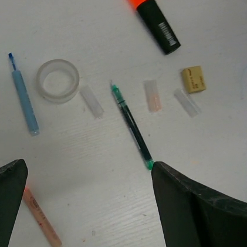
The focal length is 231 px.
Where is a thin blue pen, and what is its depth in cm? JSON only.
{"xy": [23, 94], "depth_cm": 27.7}
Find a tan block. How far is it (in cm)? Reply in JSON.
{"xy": [192, 78], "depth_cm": 29.6}
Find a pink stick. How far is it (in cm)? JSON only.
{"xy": [43, 218], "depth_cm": 26.5}
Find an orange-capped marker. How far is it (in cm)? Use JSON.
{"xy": [155, 21], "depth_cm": 29.7}
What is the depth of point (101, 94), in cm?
29.4
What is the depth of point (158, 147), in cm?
29.4
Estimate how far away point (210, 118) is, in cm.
30.5
